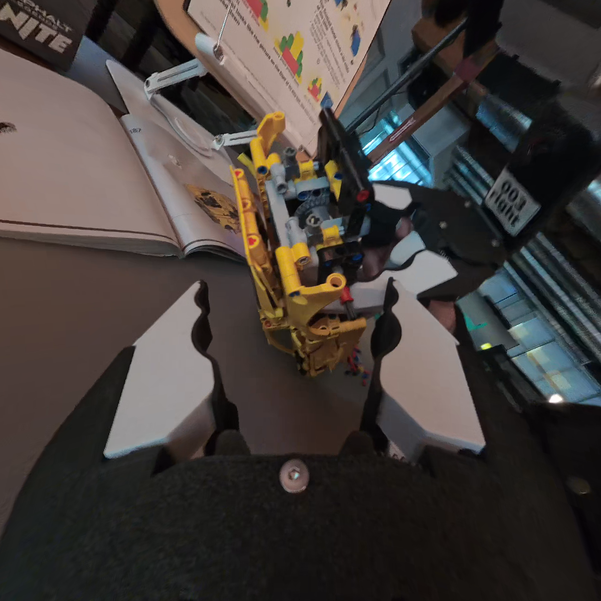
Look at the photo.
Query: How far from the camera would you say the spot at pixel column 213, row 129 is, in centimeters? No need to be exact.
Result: Depth: 283 cm.
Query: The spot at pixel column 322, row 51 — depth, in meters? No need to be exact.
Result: The depth is 0.39 m.
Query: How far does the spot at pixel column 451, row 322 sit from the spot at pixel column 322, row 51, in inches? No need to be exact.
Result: It comes to 18 in.
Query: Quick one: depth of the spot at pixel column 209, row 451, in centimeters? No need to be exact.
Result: 15 cm, roughly.
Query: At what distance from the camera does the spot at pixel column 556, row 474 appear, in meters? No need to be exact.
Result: Roughly 0.25 m from the viewpoint.
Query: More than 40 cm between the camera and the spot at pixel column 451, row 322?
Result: No.
